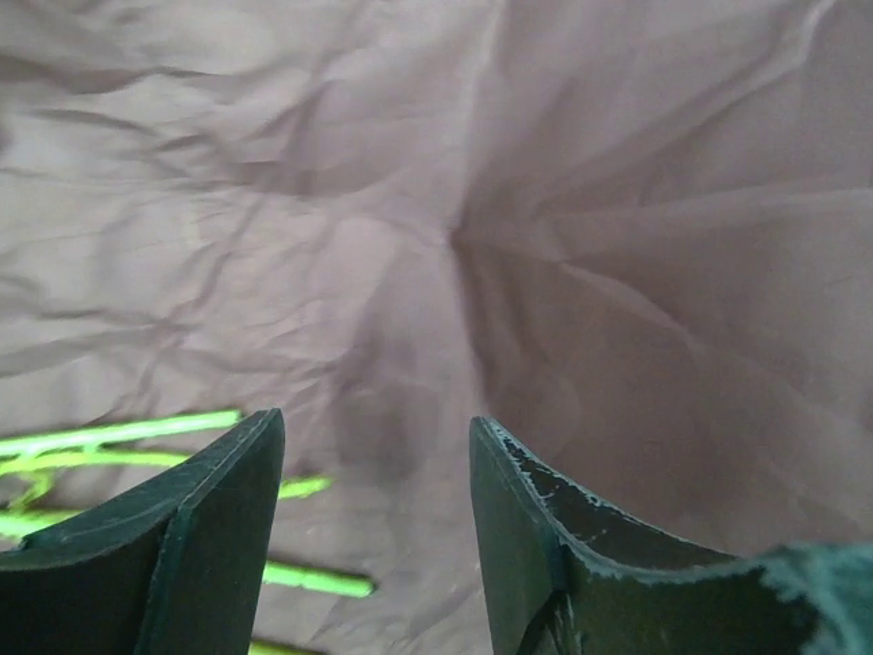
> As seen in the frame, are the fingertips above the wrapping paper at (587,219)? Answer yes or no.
No.
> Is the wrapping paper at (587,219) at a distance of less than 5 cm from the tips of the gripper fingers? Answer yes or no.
No.
